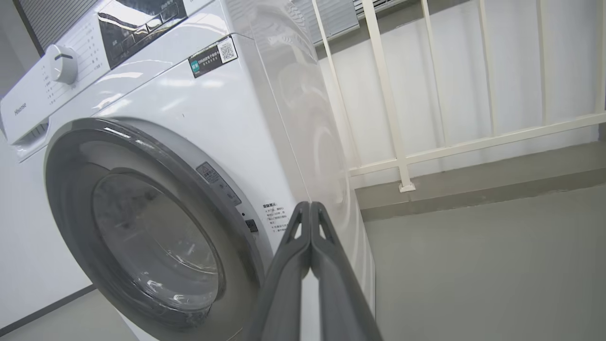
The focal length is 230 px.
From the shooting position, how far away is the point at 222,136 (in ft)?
1.026

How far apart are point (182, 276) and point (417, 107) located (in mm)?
1059

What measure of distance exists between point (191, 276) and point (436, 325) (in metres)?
0.601

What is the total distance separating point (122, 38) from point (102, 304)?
4.933ft

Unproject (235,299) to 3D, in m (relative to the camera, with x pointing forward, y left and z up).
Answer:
(0.357, 0.103, -0.200)

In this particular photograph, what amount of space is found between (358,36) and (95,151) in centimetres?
100.9

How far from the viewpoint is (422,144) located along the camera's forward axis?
107.9 centimetres

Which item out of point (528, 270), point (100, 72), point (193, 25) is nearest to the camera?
point (193, 25)

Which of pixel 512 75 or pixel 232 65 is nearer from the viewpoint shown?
pixel 232 65

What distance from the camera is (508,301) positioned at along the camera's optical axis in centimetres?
55.8

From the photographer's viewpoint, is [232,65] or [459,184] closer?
[232,65]

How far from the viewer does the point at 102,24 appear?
0.311 metres

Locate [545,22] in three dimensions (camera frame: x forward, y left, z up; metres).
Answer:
(0.783, -0.858, 0.519)

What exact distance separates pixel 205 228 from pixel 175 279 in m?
0.299

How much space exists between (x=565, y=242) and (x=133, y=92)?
1.097 m

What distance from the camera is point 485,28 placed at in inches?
33.29

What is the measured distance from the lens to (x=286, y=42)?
39.7 centimetres

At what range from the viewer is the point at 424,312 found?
61.2cm

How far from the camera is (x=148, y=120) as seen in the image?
13.26 inches

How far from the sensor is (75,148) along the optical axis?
346 millimetres

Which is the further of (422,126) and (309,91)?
(422,126)

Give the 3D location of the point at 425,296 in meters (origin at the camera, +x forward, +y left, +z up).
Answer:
(0.655, -0.346, -0.362)

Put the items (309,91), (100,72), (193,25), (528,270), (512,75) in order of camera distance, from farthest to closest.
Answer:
(512,75)
(528,270)
(309,91)
(100,72)
(193,25)
